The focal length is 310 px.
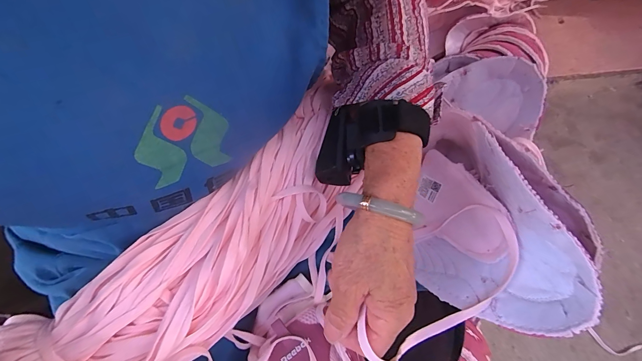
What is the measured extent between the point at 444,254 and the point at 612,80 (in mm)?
961

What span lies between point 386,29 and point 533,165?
0.504 feet

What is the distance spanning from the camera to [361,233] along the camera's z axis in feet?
0.68

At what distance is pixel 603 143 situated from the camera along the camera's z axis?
2.682 ft

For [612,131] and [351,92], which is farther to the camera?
[612,131]

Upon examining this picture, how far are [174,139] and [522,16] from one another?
65.6 cm

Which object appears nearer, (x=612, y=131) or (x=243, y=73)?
(x=243, y=73)

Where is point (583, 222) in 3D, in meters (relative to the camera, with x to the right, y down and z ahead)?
(0.184, 0.029, 0.217)

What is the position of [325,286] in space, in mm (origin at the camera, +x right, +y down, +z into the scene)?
(5, 109, 320)

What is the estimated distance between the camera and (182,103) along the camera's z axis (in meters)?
0.21

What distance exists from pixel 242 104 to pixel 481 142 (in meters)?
0.20

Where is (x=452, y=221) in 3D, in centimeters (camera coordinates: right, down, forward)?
(13.0, 4.1, 30.5)

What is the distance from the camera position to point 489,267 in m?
0.27

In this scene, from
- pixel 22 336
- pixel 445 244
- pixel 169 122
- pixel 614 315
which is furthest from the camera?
pixel 614 315

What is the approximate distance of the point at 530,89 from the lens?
318mm

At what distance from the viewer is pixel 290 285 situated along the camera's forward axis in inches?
12.98

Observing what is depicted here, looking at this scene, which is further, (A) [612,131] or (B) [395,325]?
(A) [612,131]

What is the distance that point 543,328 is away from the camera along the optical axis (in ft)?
0.72

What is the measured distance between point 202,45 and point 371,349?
0.23 m

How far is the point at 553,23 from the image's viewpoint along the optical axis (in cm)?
98.7

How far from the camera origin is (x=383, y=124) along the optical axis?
225 mm

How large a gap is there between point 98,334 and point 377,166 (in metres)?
0.24

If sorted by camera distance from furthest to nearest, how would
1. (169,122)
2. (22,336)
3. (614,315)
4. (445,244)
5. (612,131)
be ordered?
(612,131), (614,315), (445,244), (22,336), (169,122)
